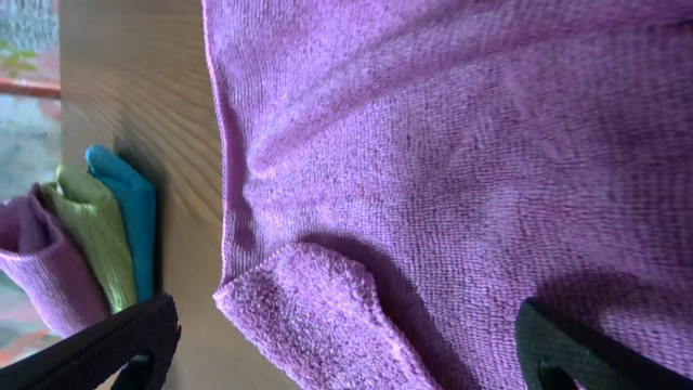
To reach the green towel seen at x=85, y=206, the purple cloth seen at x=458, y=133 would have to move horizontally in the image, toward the left.
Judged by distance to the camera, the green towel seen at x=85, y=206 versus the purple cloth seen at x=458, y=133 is farther.
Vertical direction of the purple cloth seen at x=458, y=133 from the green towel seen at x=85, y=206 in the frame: up
